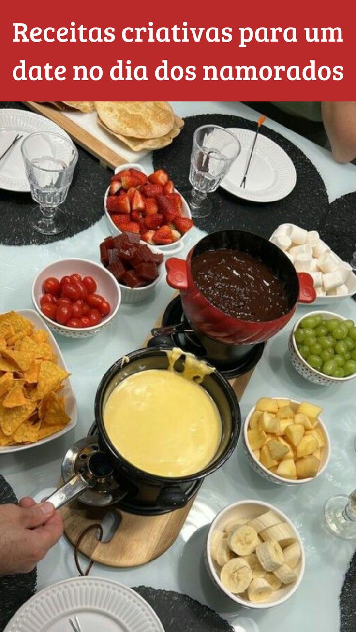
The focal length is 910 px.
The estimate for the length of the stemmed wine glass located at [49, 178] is 0.16 m.
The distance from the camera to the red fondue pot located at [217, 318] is 1.14 m.
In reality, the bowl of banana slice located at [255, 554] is 0.12 m wide.
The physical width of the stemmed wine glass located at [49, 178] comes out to 0.07 m.
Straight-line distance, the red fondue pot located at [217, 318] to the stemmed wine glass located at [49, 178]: 0.38 m.
